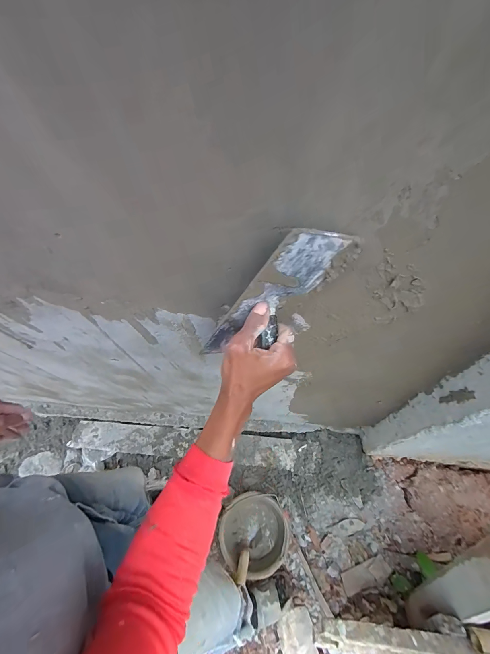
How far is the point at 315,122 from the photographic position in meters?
0.202

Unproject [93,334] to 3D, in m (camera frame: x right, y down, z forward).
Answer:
(-0.310, 0.015, 0.558)

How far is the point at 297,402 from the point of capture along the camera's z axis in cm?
84.6

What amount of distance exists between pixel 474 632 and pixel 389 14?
45.05 inches

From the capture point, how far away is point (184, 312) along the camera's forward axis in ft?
1.449

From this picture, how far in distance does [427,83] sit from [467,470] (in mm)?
1423

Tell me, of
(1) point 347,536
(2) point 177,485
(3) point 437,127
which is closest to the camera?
(3) point 437,127

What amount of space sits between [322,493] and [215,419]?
3.380ft

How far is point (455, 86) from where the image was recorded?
7.07 inches

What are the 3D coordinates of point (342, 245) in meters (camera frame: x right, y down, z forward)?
(0.100, -0.084, 0.279)

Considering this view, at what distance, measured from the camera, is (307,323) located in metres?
0.437

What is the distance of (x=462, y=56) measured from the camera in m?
0.167

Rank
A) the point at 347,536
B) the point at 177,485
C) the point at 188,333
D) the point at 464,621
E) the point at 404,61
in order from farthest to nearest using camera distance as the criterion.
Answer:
1. the point at 347,536
2. the point at 464,621
3. the point at 188,333
4. the point at 177,485
5. the point at 404,61

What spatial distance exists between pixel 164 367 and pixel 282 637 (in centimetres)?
103.9

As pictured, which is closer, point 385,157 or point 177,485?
point 385,157

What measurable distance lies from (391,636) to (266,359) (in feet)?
2.760

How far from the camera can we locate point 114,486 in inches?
26.94

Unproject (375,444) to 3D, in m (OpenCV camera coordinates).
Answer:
(0.451, 0.405, 0.936)

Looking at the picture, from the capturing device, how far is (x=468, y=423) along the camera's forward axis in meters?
0.488

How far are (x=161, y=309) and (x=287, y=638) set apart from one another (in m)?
1.212

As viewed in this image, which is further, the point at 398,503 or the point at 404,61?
the point at 398,503

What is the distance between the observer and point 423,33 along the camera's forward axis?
160mm

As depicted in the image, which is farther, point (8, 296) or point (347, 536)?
point (347, 536)
